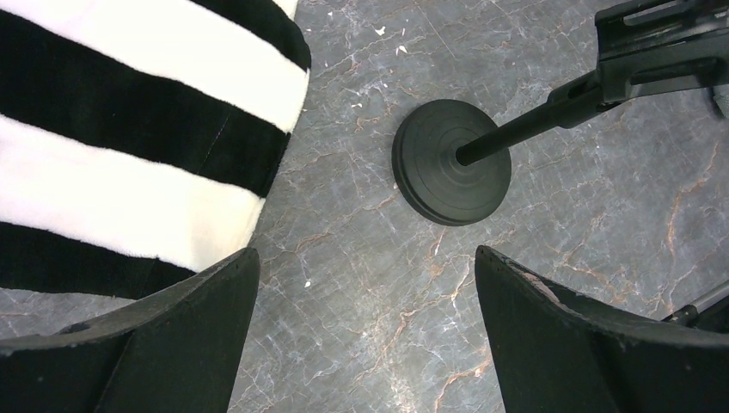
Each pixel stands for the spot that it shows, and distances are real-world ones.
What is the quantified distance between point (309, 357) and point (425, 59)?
27.2 cm

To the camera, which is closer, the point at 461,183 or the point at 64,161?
the point at 64,161

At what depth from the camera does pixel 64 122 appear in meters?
0.215

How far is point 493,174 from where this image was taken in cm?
32.5

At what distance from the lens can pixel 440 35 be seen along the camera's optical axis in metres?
0.351

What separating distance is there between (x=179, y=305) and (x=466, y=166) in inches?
10.44

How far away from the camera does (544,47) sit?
39.2 centimetres

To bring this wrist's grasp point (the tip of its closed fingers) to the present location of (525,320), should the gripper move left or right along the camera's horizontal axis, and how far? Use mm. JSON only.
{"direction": "right", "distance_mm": 44}

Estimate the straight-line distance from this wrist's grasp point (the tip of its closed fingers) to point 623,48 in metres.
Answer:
0.142

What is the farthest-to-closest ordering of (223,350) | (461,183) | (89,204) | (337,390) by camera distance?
(461,183) > (337,390) > (89,204) > (223,350)

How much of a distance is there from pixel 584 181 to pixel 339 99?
10.41 inches

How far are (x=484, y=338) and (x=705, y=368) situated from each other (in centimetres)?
28.7

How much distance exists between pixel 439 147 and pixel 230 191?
168 millimetres

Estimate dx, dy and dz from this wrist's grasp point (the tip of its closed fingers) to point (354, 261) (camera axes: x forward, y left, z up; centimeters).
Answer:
(14.1, 1.0, -2.4)

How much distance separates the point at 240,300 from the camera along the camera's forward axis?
127 millimetres

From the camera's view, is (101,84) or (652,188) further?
(652,188)

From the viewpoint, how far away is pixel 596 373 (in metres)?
0.069

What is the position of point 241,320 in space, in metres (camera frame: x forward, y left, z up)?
(0.128, 0.044, -0.039)

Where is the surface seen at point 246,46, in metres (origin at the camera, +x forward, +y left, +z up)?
(0.252, 0.085, 0.110)

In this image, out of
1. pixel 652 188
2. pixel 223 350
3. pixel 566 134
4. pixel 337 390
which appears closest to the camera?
pixel 223 350

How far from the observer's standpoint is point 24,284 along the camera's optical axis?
0.678 feet

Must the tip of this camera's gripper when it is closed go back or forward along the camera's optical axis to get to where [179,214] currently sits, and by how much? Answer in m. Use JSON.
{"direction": "forward", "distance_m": 0.078}

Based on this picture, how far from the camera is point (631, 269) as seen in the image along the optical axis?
1.253 ft

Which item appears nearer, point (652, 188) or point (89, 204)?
point (89, 204)

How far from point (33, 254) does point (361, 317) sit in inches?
8.08

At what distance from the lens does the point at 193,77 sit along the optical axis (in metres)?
0.240

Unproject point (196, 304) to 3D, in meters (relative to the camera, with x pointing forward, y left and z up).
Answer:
(0.094, 0.044, -0.025)
